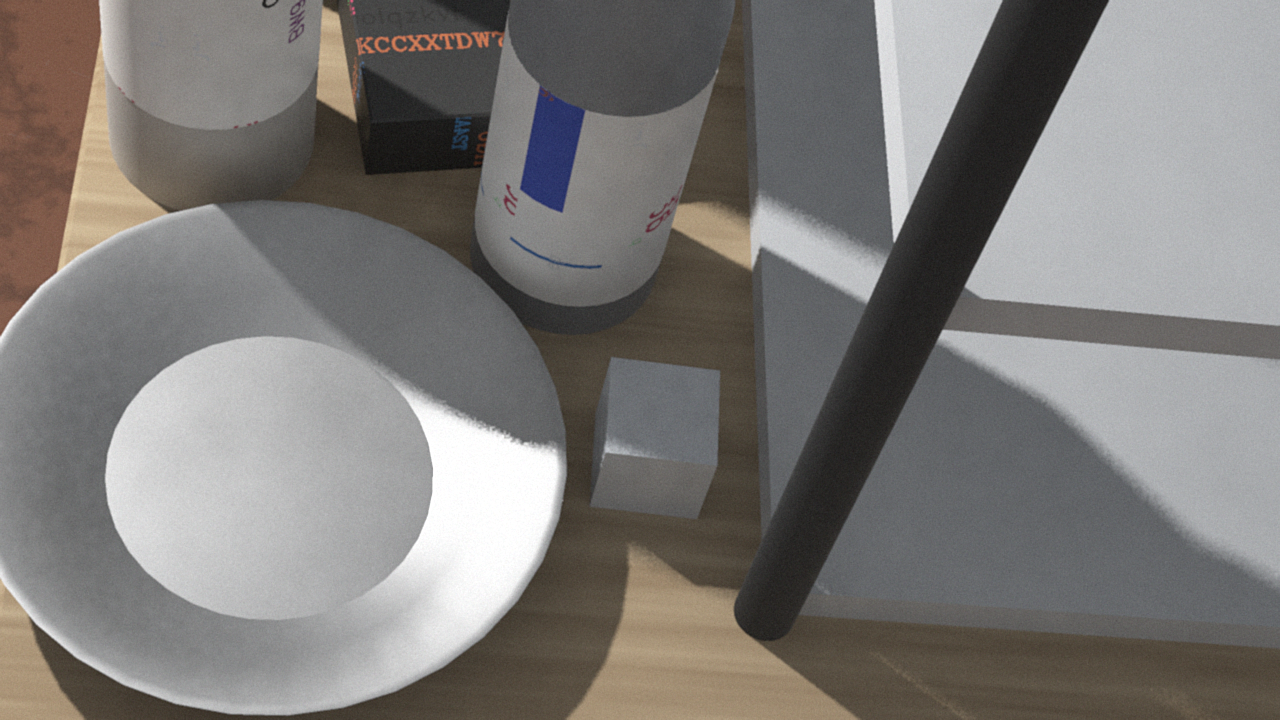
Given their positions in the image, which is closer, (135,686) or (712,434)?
(135,686)

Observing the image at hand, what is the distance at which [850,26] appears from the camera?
0.700 meters

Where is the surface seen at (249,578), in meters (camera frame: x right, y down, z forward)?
(-0.102, 0.057, 0.574)

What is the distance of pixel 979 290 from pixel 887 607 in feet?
0.488

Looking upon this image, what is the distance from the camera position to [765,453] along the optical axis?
0.615m

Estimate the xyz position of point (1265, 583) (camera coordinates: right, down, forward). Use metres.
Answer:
(0.174, 0.062, 0.613)

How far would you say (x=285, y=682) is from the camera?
1.793 feet

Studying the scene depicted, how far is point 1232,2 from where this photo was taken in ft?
1.740

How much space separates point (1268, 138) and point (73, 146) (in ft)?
3.378

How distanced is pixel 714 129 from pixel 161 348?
0.188 metres

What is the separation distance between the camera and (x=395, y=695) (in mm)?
568

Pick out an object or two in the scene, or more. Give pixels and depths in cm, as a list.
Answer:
- plate [272,457]: 59.4 cm

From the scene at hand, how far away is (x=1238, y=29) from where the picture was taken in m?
0.526

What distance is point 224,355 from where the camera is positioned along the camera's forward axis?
609 mm

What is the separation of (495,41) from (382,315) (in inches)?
3.77

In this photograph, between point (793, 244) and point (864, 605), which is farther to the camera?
point (793, 244)

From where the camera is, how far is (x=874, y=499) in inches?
23.91

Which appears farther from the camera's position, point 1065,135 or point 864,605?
point 864,605
